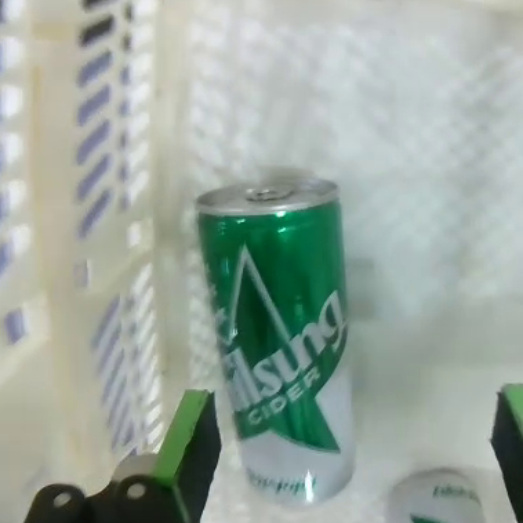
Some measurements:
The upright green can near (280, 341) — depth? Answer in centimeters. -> 16.7 centimeters
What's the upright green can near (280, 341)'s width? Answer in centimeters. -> 4.6 centimeters
